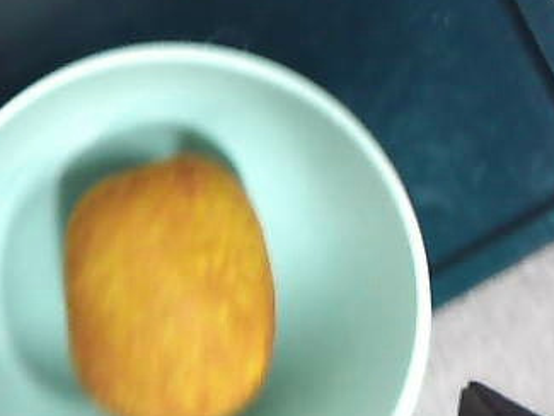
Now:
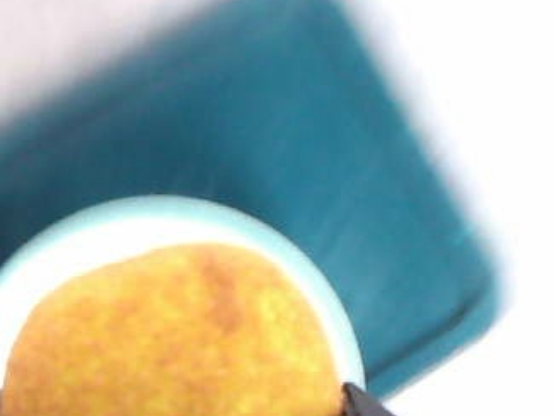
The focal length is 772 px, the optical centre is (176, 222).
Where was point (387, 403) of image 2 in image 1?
[464, 303]
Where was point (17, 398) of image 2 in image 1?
moved
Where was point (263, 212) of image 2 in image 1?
[319, 60]
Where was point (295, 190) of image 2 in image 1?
[361, 33]
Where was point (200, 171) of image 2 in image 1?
[240, 6]
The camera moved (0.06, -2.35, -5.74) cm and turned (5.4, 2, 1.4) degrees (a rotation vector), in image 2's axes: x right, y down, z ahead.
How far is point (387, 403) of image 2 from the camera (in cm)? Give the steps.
Match in image 1: (464, 303)
Lens distortion: small
With the camera's turn undone = (464, 303) rotated by (-5.4, -2, -1.4) degrees = (440, 369)
Parallax in x = 440 - 387 = 53 px
Pixels from centre = 440 - 176 = 264 px
Depth = (focal length * move right - pixels from centre * move ahead) / parallax = (772 * 0.06 - 264 * (-5.74)) / 53 = (46.32 - (-1515.36)) / 53 = 1561.68 / 53 = 29.5 cm
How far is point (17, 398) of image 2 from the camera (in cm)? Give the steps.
Match in image 1: it moved, so can't triangulate
Estimated depth: about 10.9 cm
